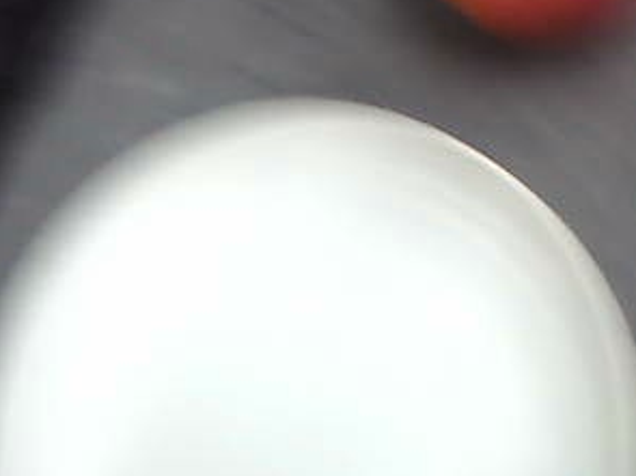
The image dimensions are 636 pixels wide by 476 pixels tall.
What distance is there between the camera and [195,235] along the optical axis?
33.2cm

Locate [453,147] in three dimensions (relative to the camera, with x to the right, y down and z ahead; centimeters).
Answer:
(4.0, -2.7, 29.1)

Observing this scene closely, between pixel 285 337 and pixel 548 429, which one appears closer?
pixel 548 429

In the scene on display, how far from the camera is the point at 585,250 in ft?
0.948

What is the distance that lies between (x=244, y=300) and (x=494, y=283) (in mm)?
82

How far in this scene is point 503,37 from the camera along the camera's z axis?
0.322 meters

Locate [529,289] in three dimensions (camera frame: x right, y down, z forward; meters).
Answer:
(0.064, 0.015, 0.291)

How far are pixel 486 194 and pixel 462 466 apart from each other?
83mm

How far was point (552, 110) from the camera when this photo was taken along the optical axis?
1.014 feet

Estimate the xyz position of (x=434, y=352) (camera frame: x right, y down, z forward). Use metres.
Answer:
(0.035, 0.035, 0.296)

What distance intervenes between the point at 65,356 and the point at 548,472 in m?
0.164

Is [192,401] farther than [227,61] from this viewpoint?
No

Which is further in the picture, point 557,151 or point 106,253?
point 106,253

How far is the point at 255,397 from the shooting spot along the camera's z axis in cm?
31.1

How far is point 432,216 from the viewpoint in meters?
0.307

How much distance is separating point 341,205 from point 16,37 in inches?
5.93

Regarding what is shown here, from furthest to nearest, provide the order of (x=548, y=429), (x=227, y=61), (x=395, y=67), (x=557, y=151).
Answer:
(x=227, y=61)
(x=395, y=67)
(x=557, y=151)
(x=548, y=429)

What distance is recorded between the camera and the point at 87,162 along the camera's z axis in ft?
1.197

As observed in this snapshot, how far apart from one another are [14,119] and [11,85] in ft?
0.043

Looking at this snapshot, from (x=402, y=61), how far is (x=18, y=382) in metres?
0.165

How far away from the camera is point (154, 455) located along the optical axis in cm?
31.8

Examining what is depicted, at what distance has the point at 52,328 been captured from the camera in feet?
1.099

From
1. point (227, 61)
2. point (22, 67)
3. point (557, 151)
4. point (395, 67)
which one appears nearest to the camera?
point (557, 151)
